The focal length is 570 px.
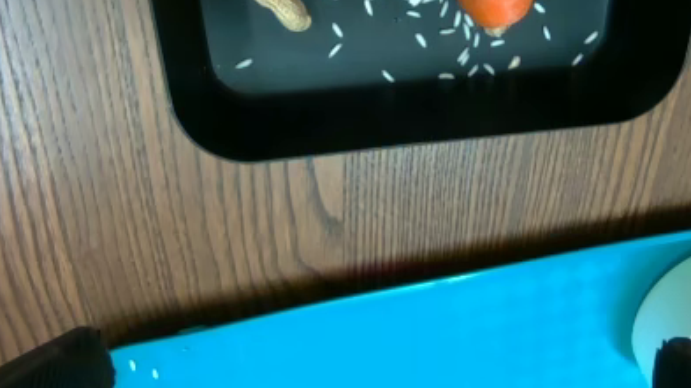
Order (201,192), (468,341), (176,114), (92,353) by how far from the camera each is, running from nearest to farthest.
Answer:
(92,353) < (176,114) < (201,192) < (468,341)

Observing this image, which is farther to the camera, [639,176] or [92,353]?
[639,176]

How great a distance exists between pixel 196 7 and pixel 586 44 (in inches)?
6.26

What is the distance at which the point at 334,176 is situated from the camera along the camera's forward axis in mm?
254

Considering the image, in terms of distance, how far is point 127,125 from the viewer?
0.756 feet

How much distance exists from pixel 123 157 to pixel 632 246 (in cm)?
24.7

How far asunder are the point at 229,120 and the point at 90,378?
13.5 cm

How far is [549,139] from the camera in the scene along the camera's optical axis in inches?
10.22

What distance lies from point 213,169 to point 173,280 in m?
0.060

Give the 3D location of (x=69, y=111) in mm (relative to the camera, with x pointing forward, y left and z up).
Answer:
(225, 106, 32)

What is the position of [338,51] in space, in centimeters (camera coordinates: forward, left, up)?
(22.3, 0.3, 5.6)

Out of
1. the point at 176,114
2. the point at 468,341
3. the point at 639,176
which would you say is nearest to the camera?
the point at 176,114

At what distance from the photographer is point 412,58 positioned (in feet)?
0.750

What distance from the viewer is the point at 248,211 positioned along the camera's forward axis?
0.845 feet

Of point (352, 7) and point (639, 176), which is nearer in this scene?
point (352, 7)

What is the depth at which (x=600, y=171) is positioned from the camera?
27.3 cm

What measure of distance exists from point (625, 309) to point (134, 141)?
0.274m

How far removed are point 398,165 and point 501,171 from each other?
0.166 feet

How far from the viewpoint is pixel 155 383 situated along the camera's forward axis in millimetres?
297

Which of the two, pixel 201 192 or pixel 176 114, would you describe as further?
pixel 201 192

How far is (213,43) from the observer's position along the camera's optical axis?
0.215 metres

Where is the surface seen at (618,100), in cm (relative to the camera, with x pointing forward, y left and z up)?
(22.0, -10.9, 3.7)

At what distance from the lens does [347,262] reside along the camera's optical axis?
279 millimetres
